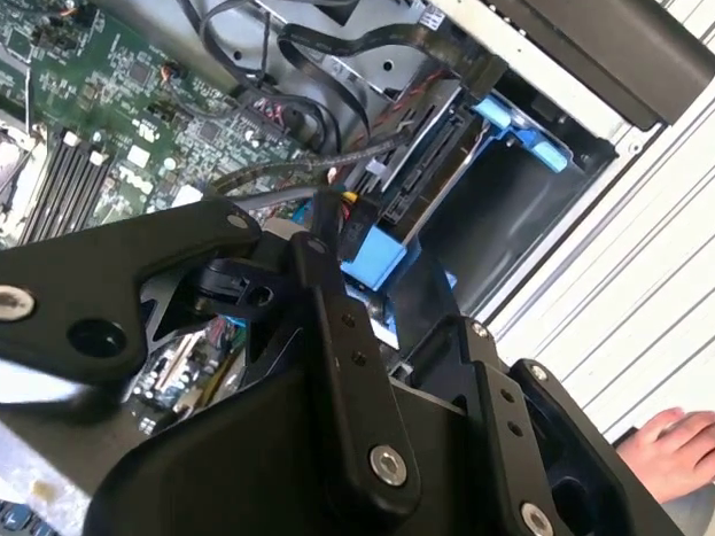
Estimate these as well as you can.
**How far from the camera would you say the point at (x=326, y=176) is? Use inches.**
11.9 inches.

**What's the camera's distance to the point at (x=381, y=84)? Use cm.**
I'd say 23.9 centimetres.

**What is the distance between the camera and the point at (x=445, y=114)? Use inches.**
I'd say 7.7 inches.

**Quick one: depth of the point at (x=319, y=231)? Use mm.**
I'd estimate 134 millimetres.

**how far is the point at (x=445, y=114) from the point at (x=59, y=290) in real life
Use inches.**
Roughly 6.6 inches.

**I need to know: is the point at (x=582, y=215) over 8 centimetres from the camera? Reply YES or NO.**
YES.

